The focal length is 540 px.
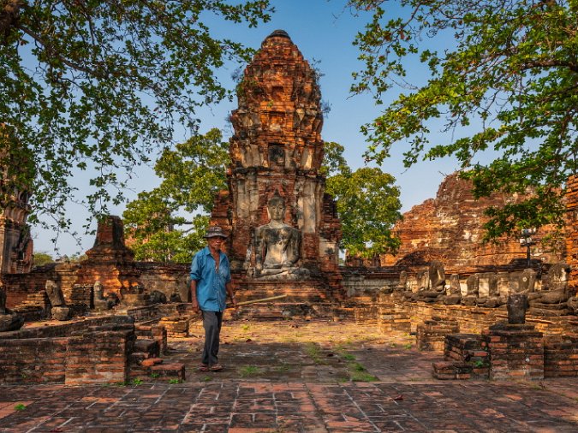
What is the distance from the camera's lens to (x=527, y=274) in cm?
1204

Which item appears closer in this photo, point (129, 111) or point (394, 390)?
point (394, 390)

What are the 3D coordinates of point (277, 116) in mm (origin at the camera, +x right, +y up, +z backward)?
(-488, 4077, -22277)

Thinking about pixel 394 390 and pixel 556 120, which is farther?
pixel 556 120

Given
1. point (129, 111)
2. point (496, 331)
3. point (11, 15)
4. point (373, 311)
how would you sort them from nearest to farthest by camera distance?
point (496, 331) < point (11, 15) < point (129, 111) < point (373, 311)

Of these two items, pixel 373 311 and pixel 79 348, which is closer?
pixel 79 348

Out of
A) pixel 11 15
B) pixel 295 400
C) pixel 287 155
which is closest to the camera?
pixel 295 400

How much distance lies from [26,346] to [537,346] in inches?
225

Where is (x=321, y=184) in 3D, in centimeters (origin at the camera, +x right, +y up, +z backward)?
(134, 132, -2237)

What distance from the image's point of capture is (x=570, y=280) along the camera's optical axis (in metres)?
12.7

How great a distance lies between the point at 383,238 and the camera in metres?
30.2

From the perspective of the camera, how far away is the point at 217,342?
685 cm

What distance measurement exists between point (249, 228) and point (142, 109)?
11.8 metres

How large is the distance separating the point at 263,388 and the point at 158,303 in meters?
11.6

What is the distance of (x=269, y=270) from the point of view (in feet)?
63.5

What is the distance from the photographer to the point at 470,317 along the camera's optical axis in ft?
38.7

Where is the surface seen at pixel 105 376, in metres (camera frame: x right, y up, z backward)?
(-1.95, -1.70, -5.83)

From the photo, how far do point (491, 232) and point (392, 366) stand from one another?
7.64m

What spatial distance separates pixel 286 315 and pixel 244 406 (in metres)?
11.2

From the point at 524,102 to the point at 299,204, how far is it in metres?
11.6

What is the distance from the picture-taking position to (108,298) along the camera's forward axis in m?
16.1

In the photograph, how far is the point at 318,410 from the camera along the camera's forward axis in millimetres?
4735

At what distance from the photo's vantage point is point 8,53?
8952 millimetres
